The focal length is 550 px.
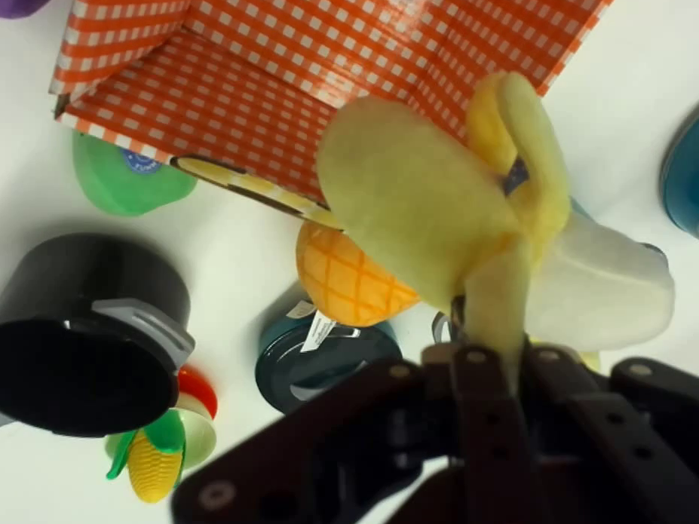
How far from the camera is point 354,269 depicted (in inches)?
12.34

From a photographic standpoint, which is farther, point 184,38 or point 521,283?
point 184,38

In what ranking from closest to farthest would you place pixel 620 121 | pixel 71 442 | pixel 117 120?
pixel 117 120 → pixel 620 121 → pixel 71 442

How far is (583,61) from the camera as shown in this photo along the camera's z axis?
0.333 meters

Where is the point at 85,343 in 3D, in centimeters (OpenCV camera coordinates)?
(-18.6, 5.8, 40.0)

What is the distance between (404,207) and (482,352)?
4.9 centimetres

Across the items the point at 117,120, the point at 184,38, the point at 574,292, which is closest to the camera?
the point at 574,292

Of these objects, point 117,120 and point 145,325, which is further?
point 145,325

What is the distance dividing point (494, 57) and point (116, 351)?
316 millimetres

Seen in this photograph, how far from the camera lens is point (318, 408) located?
10.8 cm

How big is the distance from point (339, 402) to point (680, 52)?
34.6 centimetres

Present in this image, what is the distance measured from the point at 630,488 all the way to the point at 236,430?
0.467 m

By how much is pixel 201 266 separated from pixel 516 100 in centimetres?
28.9

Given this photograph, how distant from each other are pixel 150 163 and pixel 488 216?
197 mm

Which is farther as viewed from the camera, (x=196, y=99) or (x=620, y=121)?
(x=620, y=121)

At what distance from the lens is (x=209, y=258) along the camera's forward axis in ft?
1.280

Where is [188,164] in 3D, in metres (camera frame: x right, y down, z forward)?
(-0.067, -0.041, 0.237)

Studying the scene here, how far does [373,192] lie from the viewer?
16.2 cm

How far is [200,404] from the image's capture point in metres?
0.443

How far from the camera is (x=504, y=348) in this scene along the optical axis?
13.4 cm

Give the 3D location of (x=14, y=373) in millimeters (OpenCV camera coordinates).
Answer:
(-208, 70, 356)

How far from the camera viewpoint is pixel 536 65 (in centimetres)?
24.1

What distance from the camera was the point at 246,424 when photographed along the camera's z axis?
0.504 meters
